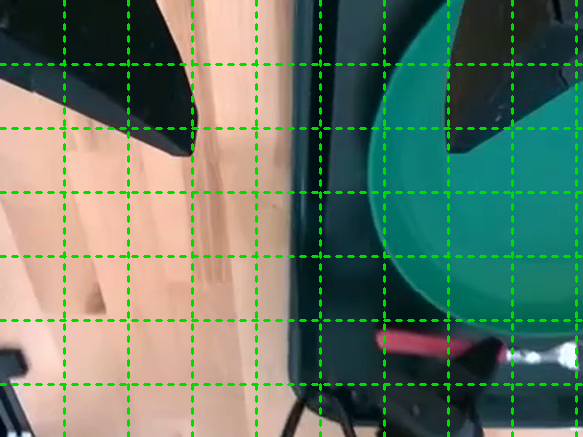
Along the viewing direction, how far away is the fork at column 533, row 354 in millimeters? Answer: 393 millimetres.
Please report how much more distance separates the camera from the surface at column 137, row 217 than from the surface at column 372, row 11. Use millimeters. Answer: 82 millimetres.
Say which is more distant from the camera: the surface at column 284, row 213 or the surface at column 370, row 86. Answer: The surface at column 284, row 213.
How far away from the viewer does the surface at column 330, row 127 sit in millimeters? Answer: 304 millimetres.
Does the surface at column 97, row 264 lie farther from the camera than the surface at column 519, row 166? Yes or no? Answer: Yes.
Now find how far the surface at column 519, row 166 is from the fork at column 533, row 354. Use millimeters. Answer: 180 millimetres.
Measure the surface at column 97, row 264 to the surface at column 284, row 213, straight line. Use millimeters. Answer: 137 millimetres.
